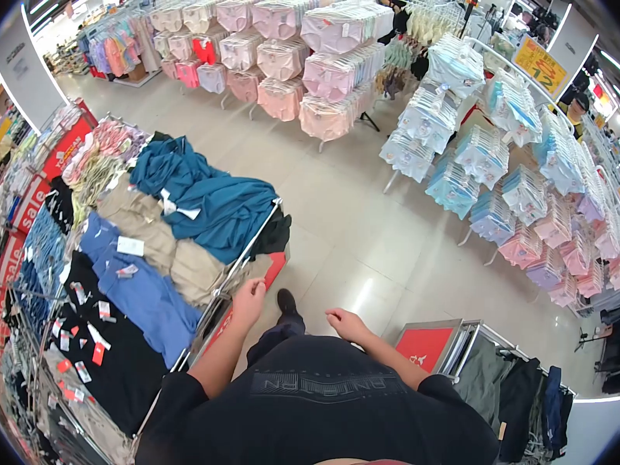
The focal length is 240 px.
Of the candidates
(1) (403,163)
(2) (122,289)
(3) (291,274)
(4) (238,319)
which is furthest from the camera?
(3) (291,274)

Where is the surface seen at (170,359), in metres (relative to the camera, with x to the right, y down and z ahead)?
(-0.458, 0.415, 0.603)

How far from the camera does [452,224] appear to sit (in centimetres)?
183.0

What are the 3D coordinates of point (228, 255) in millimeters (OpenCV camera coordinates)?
(-284, 79, 799)

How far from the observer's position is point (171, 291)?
2.302 ft

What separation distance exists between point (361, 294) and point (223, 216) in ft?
3.794

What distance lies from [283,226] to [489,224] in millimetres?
1384

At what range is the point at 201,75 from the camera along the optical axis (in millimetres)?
1728

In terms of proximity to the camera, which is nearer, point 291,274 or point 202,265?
point 202,265

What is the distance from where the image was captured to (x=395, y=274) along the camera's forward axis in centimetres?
164.6

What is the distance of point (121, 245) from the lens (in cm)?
67.9

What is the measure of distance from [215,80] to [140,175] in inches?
62.90

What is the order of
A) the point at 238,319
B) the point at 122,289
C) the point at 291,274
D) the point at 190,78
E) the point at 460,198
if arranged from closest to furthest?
the point at 238,319 → the point at 122,289 → the point at 460,198 → the point at 291,274 → the point at 190,78

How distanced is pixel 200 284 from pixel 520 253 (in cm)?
200.3

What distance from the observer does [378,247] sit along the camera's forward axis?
1.742 m

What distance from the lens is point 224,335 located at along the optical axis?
0.461 m

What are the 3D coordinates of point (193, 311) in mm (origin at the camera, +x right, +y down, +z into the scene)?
(-383, 260, 689)

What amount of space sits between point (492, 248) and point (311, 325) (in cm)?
174.7

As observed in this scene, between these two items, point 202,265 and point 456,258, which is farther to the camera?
point 456,258

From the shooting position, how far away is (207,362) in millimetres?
398

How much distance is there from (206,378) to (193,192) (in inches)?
23.81

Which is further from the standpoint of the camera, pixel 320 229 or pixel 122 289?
pixel 320 229

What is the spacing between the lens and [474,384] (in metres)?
0.632
